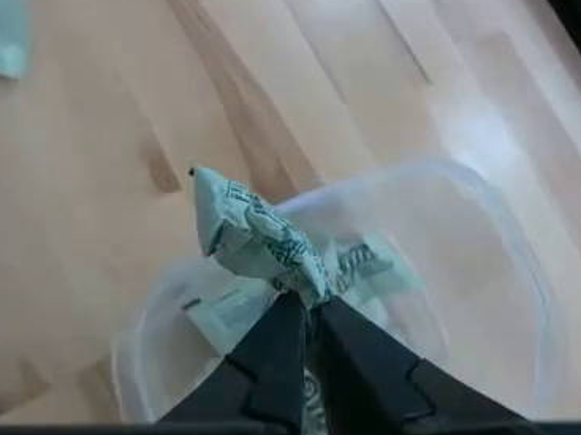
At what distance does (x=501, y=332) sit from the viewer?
231mm

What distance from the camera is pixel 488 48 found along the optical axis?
0.954ft

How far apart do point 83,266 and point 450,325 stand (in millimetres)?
150

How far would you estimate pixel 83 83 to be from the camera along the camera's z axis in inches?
7.51

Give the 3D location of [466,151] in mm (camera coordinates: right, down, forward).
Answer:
(86, -33, 258)

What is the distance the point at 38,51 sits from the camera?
187 millimetres

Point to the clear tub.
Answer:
(512, 253)

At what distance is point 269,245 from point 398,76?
0.579 ft

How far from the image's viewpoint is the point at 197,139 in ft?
0.66

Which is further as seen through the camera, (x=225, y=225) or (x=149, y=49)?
(x=149, y=49)

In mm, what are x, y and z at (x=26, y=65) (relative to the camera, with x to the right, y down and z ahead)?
(-96, -55, 184)

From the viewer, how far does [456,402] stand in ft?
0.21

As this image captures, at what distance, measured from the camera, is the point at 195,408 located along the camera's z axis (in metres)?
0.06

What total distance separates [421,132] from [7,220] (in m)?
0.18

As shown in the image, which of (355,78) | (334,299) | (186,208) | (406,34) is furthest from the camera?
(406,34)

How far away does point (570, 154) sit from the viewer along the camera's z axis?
0.29 m

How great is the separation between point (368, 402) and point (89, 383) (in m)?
0.12

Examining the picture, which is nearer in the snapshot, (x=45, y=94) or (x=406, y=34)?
(x=45, y=94)
